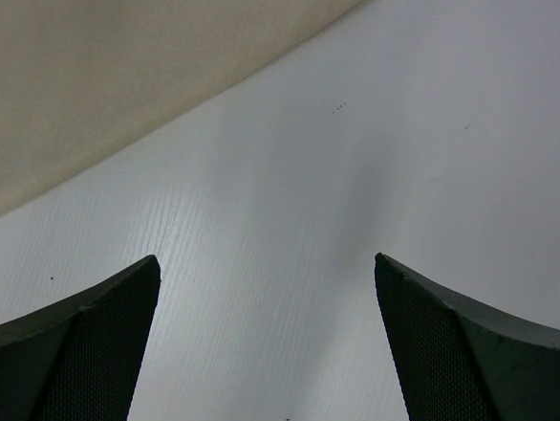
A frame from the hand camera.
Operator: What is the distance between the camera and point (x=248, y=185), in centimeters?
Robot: About 32.0 centimeters from the camera.
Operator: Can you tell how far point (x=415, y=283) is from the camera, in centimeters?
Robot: About 11.0 centimeters from the camera.
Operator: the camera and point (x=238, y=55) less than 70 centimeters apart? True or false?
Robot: True
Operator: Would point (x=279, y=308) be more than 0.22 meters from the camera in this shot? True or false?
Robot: True
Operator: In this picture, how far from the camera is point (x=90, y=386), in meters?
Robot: Approximately 0.090 meters.
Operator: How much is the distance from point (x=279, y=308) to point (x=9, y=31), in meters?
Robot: They're about 0.360 meters apart.
